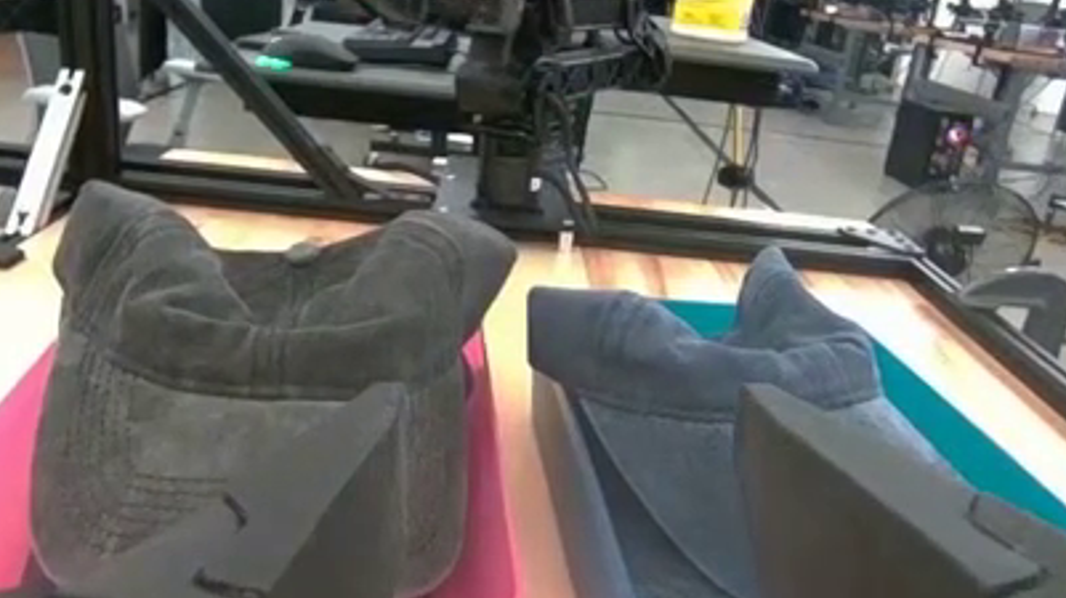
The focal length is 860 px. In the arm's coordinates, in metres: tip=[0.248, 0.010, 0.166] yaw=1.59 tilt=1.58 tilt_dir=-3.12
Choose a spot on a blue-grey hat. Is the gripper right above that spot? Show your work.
Blue-grey hat: at (689, 389)
Spot straight below the gripper: below the picture
Offset right in the picture ≈ 0.073 m
Offset up in the picture ≈ 0.200 m
Picture right, in the arm's axes = (cos(yaw), sin(yaw)) = (cos(1.59), sin(1.59)) = (-0.019, 1.000)
Picture up, in the arm's axes = (-sin(yaw), cos(yaw)) = (-1.000, -0.019)
Move = offset right × picture right + offset up × picture up = 0.073 × (-0.019, 1.000) + 0.200 × (-1.000, -0.019) = (-0.201, 0.069) m
New position = tip + move = (0.248, 0.010) + (-0.201, 0.069) = (0.047, 0.079) m
Distance to move = √((-0.201)² + 0.069²) = 0.213 m
Lined up (within 0.02 m)? 0.213 ≥ 0.02, so no
